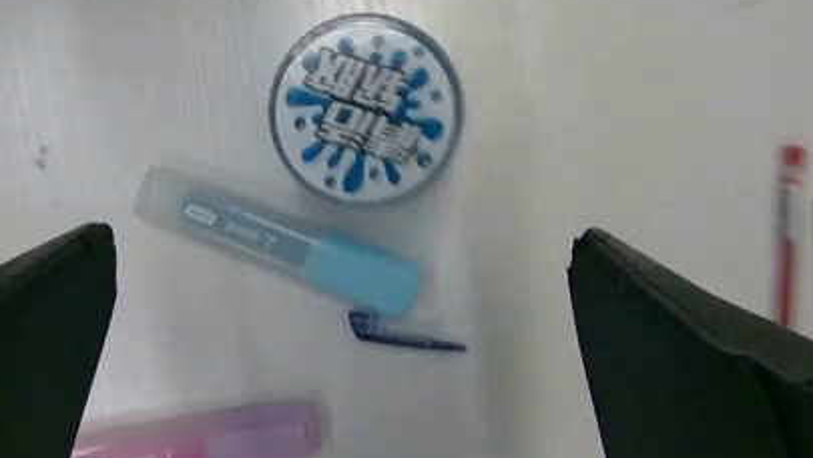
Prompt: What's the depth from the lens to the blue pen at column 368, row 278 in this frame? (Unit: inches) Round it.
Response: That's 12in.

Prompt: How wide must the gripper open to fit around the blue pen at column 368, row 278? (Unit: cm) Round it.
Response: My estimate is 2cm.

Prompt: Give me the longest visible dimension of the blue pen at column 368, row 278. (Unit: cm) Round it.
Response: 12cm.

